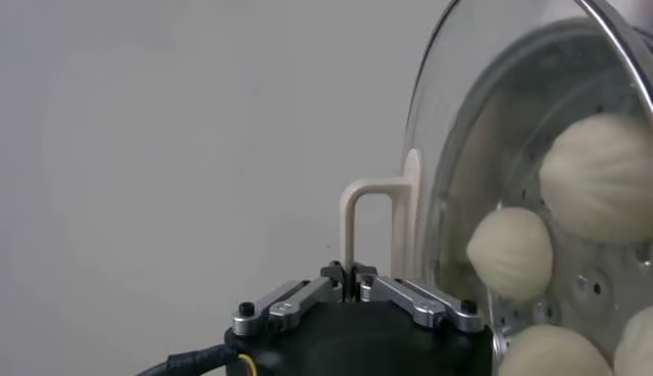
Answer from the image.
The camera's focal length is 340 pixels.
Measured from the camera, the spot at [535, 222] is twenty-seven centimetres away.
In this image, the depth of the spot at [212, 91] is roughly fifty-three centimetres.
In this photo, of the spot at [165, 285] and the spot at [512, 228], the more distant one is the spot at [165, 285].
